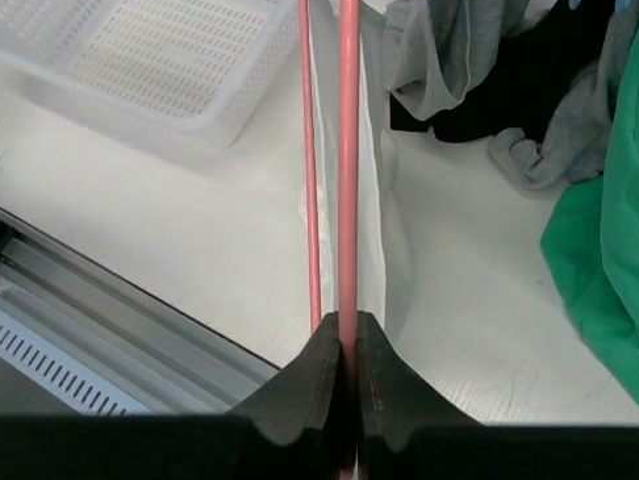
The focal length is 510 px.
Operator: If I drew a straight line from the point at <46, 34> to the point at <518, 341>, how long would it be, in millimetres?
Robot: about 656 mm
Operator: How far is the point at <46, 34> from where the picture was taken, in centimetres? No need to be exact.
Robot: about 66 cm
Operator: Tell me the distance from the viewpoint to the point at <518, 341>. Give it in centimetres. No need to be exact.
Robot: about 45 cm
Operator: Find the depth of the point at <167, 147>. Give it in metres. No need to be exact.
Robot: about 0.61 m
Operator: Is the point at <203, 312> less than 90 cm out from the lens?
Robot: yes
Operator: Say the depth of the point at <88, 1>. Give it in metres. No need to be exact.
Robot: about 0.69 m
